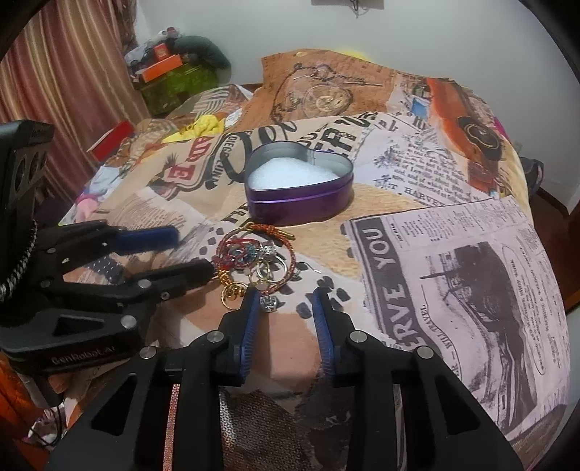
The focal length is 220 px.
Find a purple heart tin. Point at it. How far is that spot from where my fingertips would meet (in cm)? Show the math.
Where the fingertips would meet: pixel (285, 301), depth: about 12.9 cm
Purple heart tin: pixel (300, 191), depth: about 16.4 cm
Ahead = object depth - fingertip depth = 16.4 - 12.9 = 3.5 cm
Right of the fingertips: about 1.2 cm
Down from the fingertips: about -7.2 cm
Total distance = sqrt(ahead^2 + right^2 + down^2) = sqrt(3.5^2 + 1.2^2 + (-7.2)^2) = 8.1 cm
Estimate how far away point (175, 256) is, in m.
0.164
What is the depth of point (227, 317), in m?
0.093
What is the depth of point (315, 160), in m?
0.212
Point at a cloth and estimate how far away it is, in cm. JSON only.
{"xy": [452, 290], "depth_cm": 12.9}
